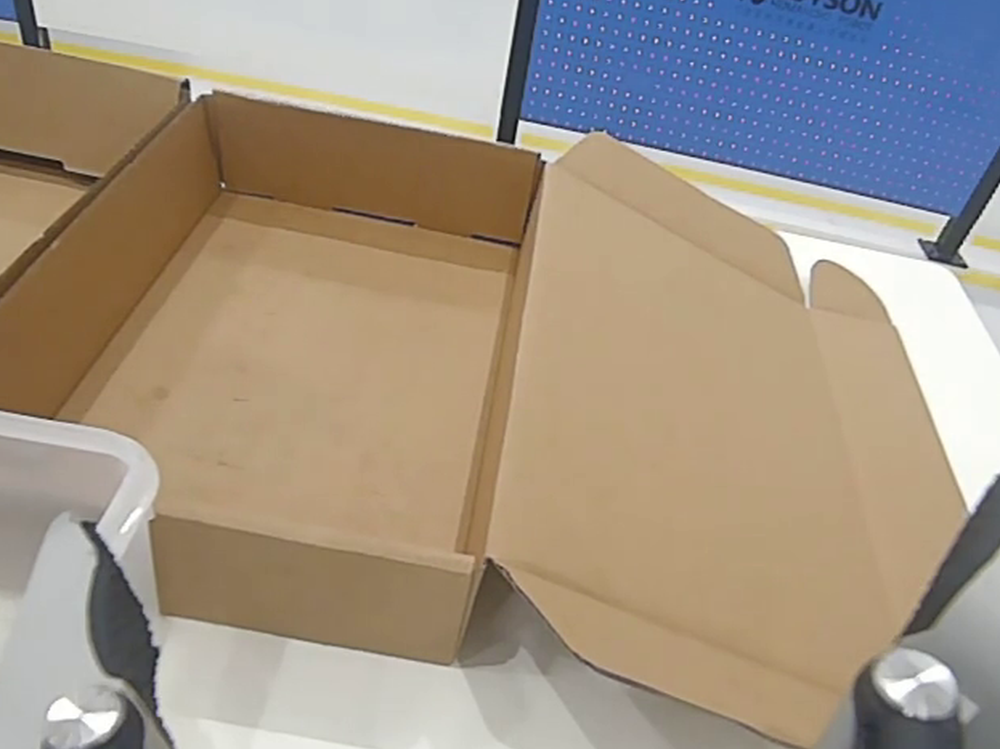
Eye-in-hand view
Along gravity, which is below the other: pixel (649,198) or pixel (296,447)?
pixel (296,447)
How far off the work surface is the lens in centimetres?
27.4
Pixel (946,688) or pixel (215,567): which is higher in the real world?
pixel (946,688)
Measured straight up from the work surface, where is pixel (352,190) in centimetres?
1.9
